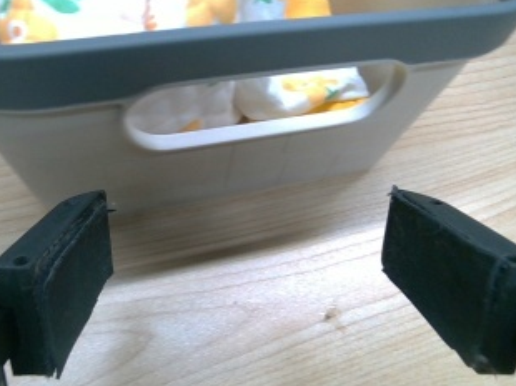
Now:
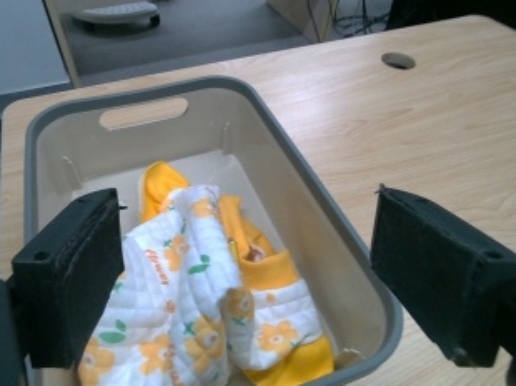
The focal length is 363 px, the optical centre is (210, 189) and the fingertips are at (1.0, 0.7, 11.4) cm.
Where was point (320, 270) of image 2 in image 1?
[371, 7]
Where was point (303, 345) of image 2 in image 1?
[340, 101]
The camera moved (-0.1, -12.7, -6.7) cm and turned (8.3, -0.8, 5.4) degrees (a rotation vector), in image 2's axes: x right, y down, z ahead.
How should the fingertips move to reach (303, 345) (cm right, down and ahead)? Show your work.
Match in image 1: (340, 101)
Lens distortion: small
Corrected for the turn = (340, 101) rotated by (-8.3, 0.8, -5.4) degrees = (336, 143)
Shift in y = 143 - 345 = -202 px
Pixels from centre = 143 - 189 = -46 px
Depth = (focal length * move down - pixels from centre * move ahead) / shift = (363 * (-12.7) - (-46) * (-6.7)) / (-202) = (-4610.1 - 308.2) / (-202) = -4918.3 / (-202) = 24.3 cm
Right of the camera = (x - centre x) * depth / focal length = (303 - 210) * 24.3 / 363 = 6.2 cm
Down from the camera = (y - centre y) * depth / focal length = (345 - 189) * 24.3 / 363 = 10.4 cm
Offset = (right, down, depth) - fingertips = (6.2, 10.4, 24.3) - (1.0, 0.7, 11.4) = (5.2, 9.7, 12.9) cm
Between the fingers? no
